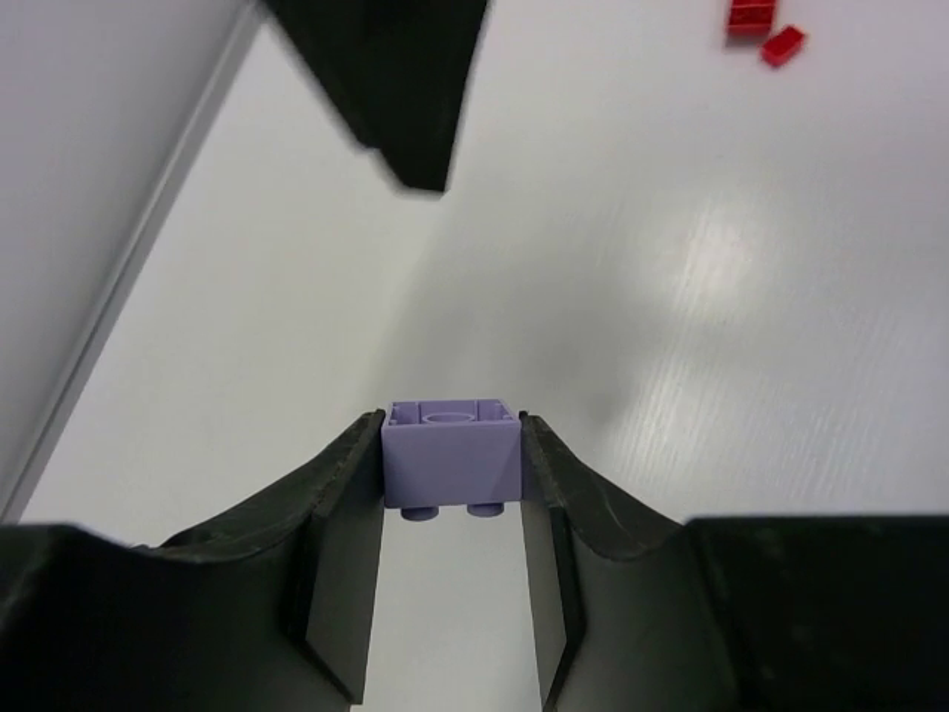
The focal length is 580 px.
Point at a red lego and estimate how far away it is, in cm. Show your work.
Position in the image: (786, 43)
Opposite edges: (767, 61), (799, 29)
Apparent size = sqrt((799 - 767)^2 + (61 - 29)^2) = 45 px
Real size: about 2.9 cm
Distance = focal length * real size / apparent size = 580 * 2.9 / 45 = 37.4 cm
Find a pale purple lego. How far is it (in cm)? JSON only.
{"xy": [450, 451], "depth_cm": 13.2}
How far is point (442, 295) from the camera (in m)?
0.43
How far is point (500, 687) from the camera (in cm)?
35.3
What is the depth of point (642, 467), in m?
0.36
